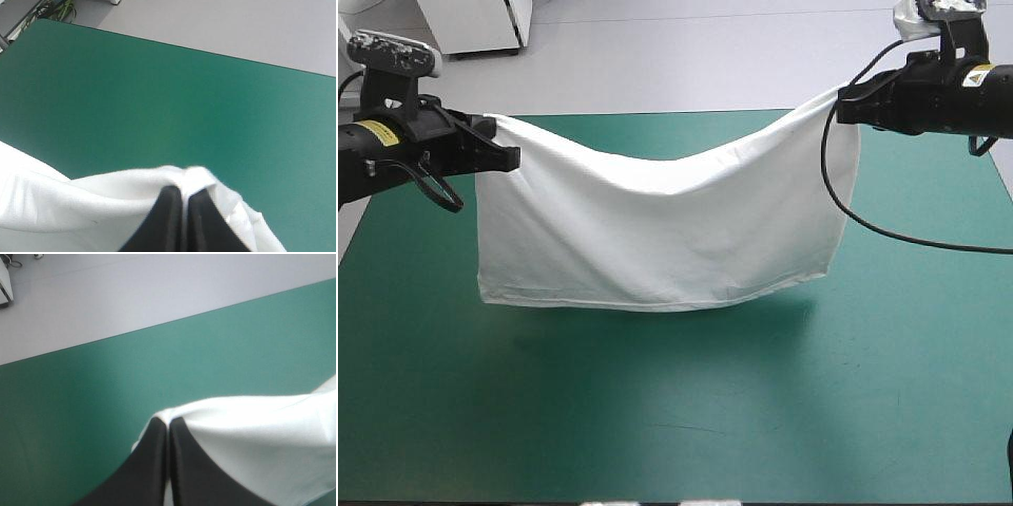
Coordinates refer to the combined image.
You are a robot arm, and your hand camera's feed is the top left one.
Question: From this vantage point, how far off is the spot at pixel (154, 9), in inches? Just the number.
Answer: 92.1

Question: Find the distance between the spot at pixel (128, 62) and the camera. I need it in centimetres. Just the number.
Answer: 79.0

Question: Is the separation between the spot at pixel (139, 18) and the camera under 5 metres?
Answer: Yes

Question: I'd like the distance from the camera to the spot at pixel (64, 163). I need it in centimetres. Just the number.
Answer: 66.6

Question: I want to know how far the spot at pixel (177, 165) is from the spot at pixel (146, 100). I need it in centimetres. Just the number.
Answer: 17.3

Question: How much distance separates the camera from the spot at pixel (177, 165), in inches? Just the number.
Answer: 23.5

